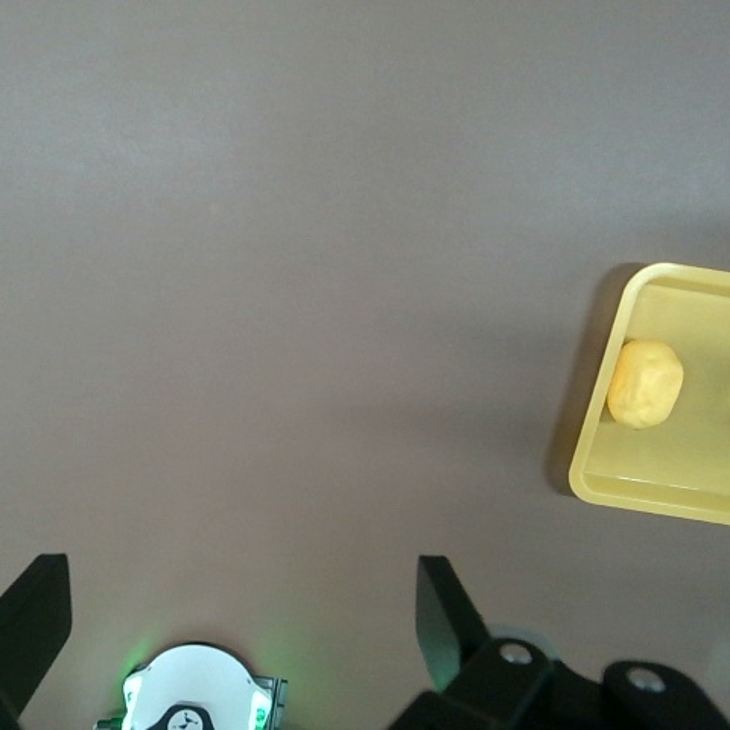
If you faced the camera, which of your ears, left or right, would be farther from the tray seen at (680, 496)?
right
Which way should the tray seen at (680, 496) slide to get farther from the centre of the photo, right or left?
right
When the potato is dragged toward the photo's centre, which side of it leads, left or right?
left
